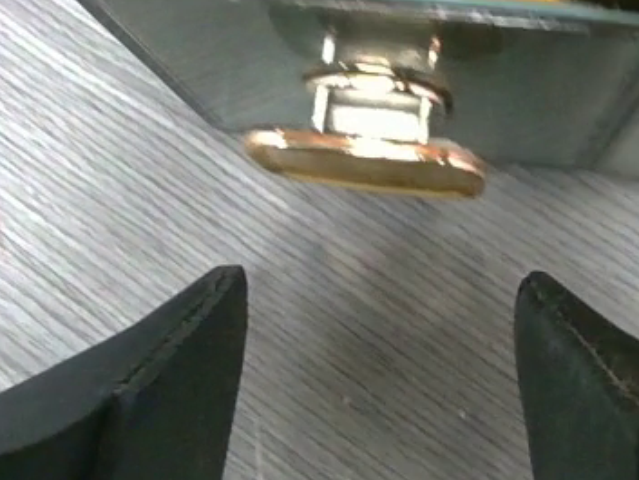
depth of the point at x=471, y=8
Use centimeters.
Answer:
9.1
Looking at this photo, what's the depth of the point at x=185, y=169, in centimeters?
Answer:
17.6
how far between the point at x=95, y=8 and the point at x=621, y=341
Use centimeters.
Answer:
8.6
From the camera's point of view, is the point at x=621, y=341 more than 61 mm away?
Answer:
Yes
